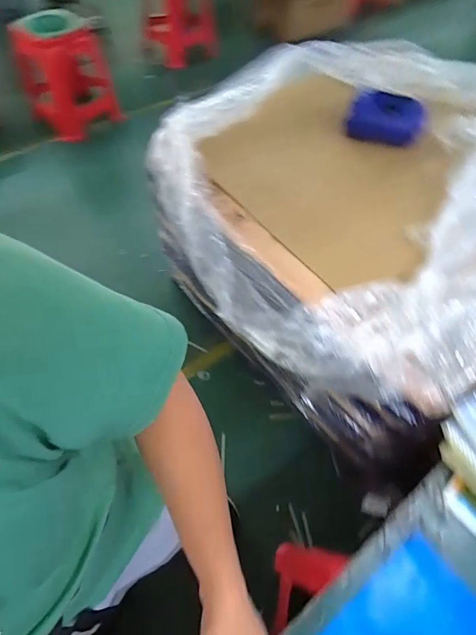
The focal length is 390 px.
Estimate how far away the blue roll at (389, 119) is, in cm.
118.3
